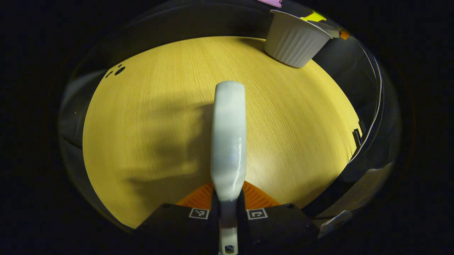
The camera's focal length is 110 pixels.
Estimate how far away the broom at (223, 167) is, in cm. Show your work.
Physical size ≈ 3.3 cm
Edges: (210, 167), (246, 168)
Size in the image = √((246 - 210)² + (168 - 167)²) = 36 px
Depth = focal length · physical size / size in the image = 110 · 3.3 / 36 = 10.1 cm
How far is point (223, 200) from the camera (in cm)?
9.2
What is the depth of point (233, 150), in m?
0.102
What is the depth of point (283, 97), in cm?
20.9
